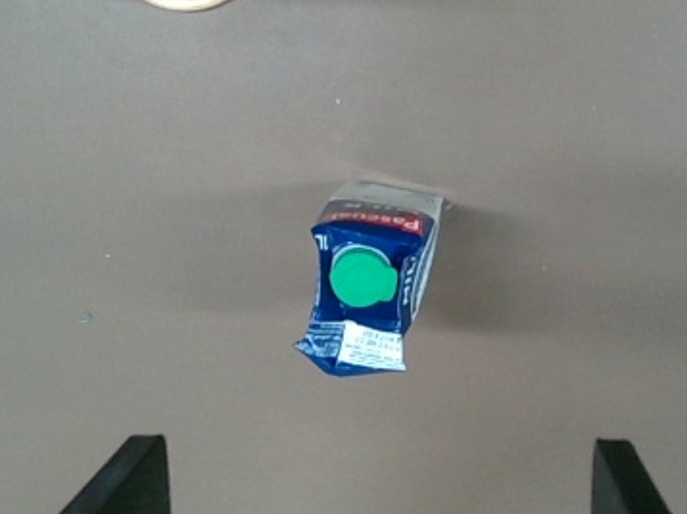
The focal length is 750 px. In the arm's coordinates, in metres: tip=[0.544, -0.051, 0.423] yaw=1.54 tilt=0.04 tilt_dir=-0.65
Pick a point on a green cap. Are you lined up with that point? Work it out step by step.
Green cap: at (363, 273)
Spot straight below the gripper: (420, 258)
Error right in the picture ≈ -0.029 m
Error up in the picture ≈ -0.004 m
Picture right, in the arm's axes = (cos(yaw), sin(yaw)) = (cos(1.54), sin(1.54)) = (0.031, 1.000)
Picture up, in the arm's axes = (-sin(yaw), cos(yaw)) = (-1.000, 0.031)
Move = error right × picture right + error up × picture up = -0.029 × (0.031, 1.000) + (-0.004) × (-1.000, 0.031) = (0.003, -0.029) m
Target = tip + move = (0.544, -0.051) + (0.003, -0.029) = (0.547, -0.080) m
Distance to move = √(0.003² + (-0.029)²) = 0.029 m
Lined up (within 0.02 m)? 0.029 ≥ 0.02, so no
